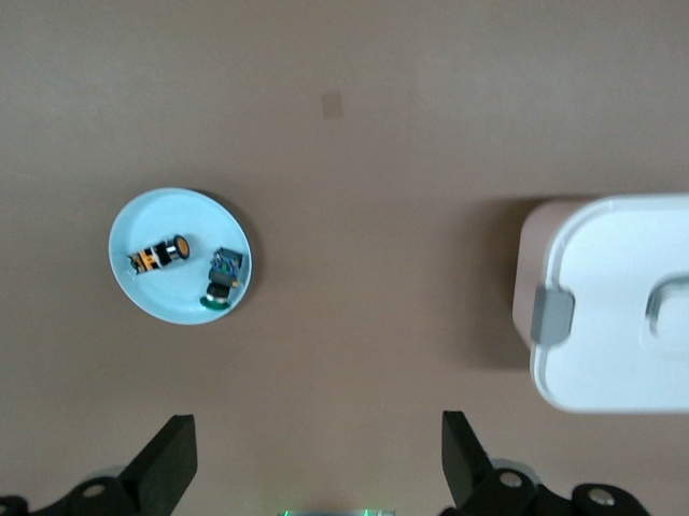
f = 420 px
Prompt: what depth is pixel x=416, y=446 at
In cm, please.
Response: Roughly 65.7 centimetres.

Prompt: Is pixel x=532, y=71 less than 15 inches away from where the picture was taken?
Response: no

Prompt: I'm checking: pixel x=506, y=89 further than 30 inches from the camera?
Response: no

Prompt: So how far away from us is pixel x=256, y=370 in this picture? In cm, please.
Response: 61.6 centimetres, roughly.

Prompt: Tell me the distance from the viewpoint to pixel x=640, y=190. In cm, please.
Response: 53.5 centimetres, roughly.

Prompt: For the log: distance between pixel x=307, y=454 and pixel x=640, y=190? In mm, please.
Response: Approximately 609 millimetres.

